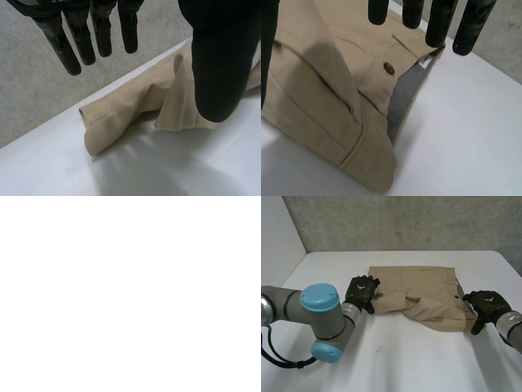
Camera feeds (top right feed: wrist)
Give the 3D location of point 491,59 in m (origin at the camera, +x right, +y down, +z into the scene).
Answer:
(0.279, -0.109, 0.654)

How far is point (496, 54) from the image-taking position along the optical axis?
0.646 metres

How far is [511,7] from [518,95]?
0.221 m

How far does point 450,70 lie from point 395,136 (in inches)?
10.02

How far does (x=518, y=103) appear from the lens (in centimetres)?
56.3

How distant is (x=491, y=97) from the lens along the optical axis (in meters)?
0.531

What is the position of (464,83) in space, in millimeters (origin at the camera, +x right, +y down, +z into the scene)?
(162, -34, 521)

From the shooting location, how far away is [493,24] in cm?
61.9

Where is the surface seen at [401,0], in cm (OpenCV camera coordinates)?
(2.9, -29.0, 67.3)

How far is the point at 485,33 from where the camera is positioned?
633 mm

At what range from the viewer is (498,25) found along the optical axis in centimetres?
61.7

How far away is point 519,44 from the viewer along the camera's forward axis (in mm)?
616

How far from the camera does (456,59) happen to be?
579 millimetres

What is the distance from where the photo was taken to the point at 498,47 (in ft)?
2.088
